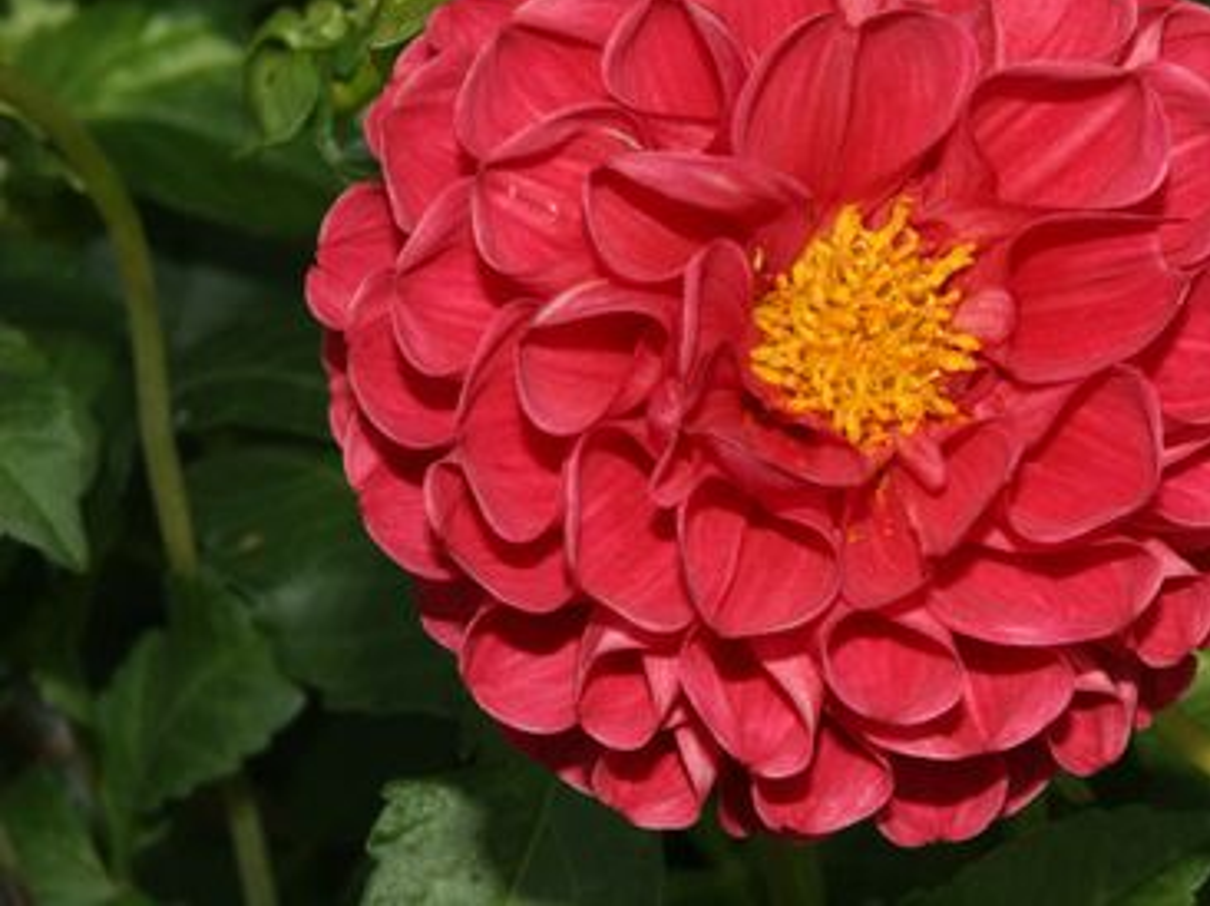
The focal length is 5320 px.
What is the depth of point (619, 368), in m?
0.514
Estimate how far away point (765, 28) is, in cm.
51.3
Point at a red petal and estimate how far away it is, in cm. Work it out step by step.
Position in the image: (857, 100)
Opposite edges: (742, 153), (973, 47)
Span in pixels = sqrt((973 - 742)^2 + (153 - 47)^2) = 254 px
True span ≈ 2.4 cm
Distance from the camera = focal length * true span / span in pixels = 5320 * 2.4 / 254 = 50.3 cm
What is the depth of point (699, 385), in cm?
51.0
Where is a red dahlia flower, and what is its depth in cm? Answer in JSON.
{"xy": [824, 342], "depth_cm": 52.2}
